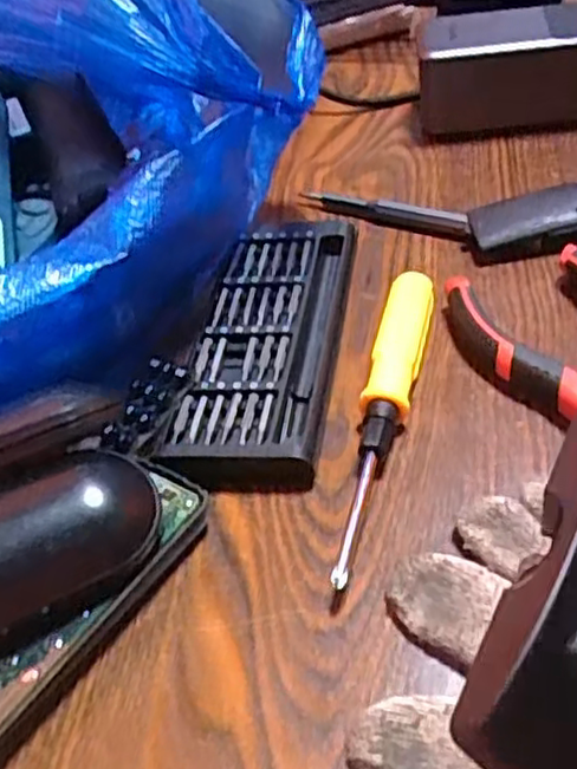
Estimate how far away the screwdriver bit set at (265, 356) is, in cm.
35.5
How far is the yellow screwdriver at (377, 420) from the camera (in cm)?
32.2
